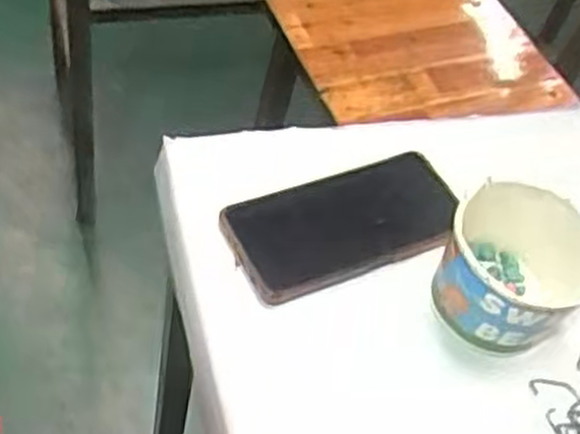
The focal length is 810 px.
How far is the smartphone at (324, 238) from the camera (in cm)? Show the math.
Edges: (236, 260), (450, 188)
True size across the line of sight ≈ 15.1 cm
Size in the image = √((450 - 236)² + (260 - 188)²) = 226 px
Distance = focal length · true size / size in the image = 810 · 15.1 / 226 = 54.1 cm
